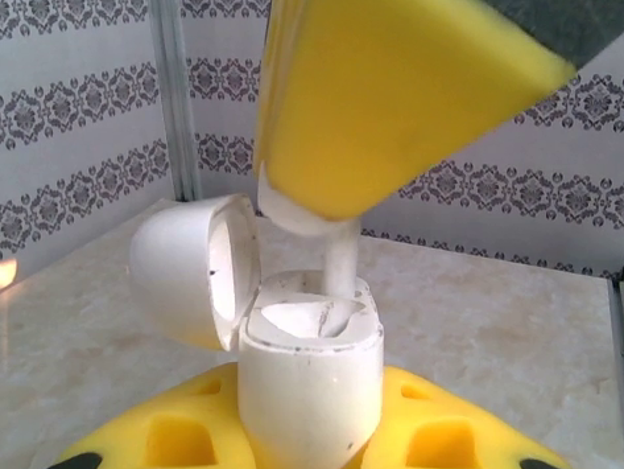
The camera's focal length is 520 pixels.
Checking: how far is the case at (308, 396) from the spot at (338, 245) (cm)? Number only.
2.4
How far is it from the lid at (187, 271) over to the spot at (516, 312) (cm)? Number only.
59.5
Tell me the distance from the camera to the case at (308, 396). (Unit: cm) Number only.
6.7
From the camera's viewpoint, is the spot at (40, 375) closer in than the spot at (70, 135)? True or false?
True.
What's the straight distance from the earbud at (338, 264) over to the spot at (70, 135) (cm)? Number only.
76.0
camera distance: the lid at (187, 271) less than the spot at (516, 312)? True or false?
True.
